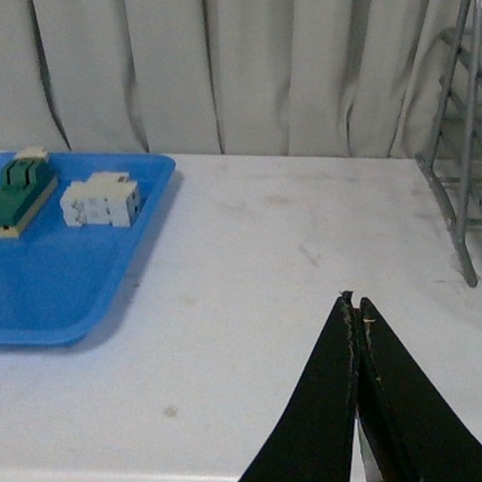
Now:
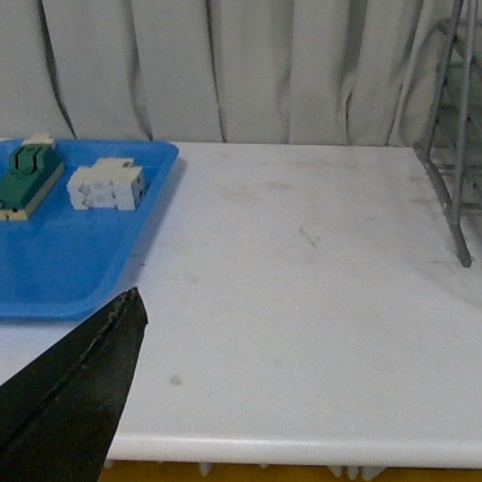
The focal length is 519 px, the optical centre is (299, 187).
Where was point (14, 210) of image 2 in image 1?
[5, 227]
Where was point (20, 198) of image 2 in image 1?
[11, 215]
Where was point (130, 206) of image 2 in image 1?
[125, 223]
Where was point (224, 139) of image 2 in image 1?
[222, 151]
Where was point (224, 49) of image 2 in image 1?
[222, 60]
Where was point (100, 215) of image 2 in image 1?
[94, 232]
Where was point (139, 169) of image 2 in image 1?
[134, 183]
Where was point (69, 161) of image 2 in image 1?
[62, 175]
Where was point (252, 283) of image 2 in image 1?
[250, 305]
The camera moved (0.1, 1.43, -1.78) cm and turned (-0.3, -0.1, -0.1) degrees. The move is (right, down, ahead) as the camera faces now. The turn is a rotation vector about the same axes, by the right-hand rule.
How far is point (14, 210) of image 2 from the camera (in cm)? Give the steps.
Match in image 1: (5, 227)
Lens distortion: small
Corrected for the turn = (5, 227) rotated by (0.3, 0.1, 0.1) degrees = (6, 224)
Parallax in y = 224 - 210 = 14 px
Pixels from centre = 224 - 187 = 37 px
Depth = (focal length · move down - pixels from centre · move ahead) / parallax = (519 · 1.43 - 37 · (-1.78)) / 14 = (742.17 - (-65.86)) / 14 = 808.03 / 14 = 57.7 cm
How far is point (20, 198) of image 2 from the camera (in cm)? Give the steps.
Match in image 1: (11, 215)
Lens distortion: small
Corrected for the turn = (11, 215) rotated by (0.3, 0.1, 0.1) degrees = (12, 212)
Parallax in y = 212 - 198 = 14 px
Pixels from centre = 212 - 187 = 25 px
Depth = (focal length · move down - pixels from centre · move ahead) / parallax = (519 · 1.43 - 25 · (-1.78)) / 14 = (742.17 - (-44.5)) / 14 = 786.67 / 14 = 56.2 cm
